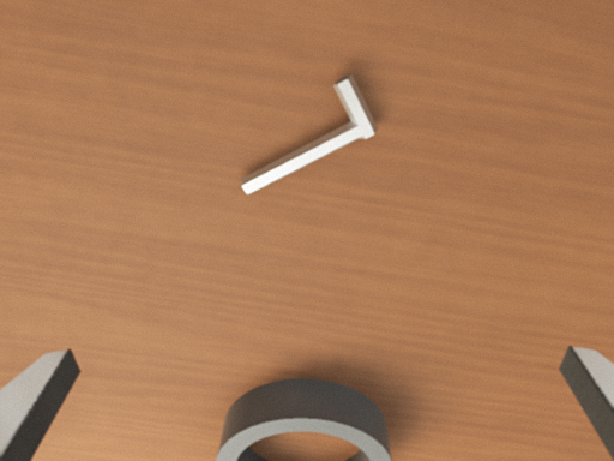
Question: Find the distance between the hex key near (x=321, y=144) and the camera.
A) 26.8 cm
B) 45.7 cm
C) 15.7 cm
D) 78.1 cm
Answer: C

Question: Is the point at (x=284, y=442) less than 60 cm out from the lens?
A) Yes
B) No
Answer: A

Question: Next: the point at (x=343, y=27) or the point at (x=25, y=184), which is closer to the camera?
A) the point at (x=25, y=184)
B) the point at (x=343, y=27)
Answer: B

Question: Order the point at (x=429, y=144) and the point at (x=86, y=243) by distance to the camera: which is closest?
A) the point at (x=429, y=144)
B) the point at (x=86, y=243)
Answer: A

